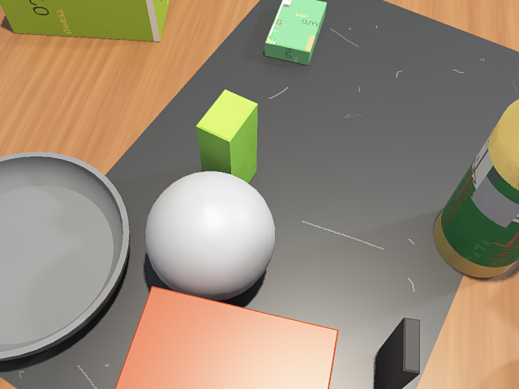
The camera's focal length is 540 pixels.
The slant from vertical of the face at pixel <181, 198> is 67°.
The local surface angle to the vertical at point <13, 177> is 35°.
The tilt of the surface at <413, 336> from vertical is 90°.
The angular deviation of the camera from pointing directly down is 31°.
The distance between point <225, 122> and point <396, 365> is 142 mm.
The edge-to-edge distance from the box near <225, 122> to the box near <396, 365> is 117 mm.
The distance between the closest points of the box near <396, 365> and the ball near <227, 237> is 68 mm.
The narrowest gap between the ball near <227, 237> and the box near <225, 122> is 5 mm.
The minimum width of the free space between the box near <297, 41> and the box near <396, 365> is 205 mm.
